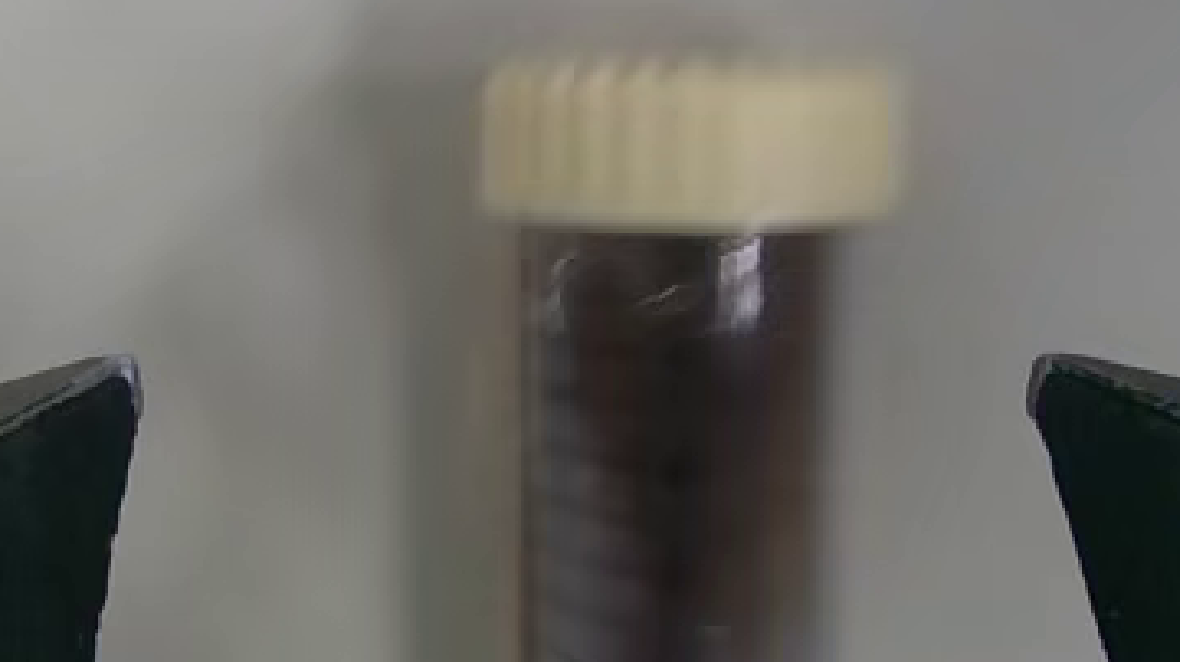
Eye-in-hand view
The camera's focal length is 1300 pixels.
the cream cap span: 3.9 cm
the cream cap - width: 1.5 cm
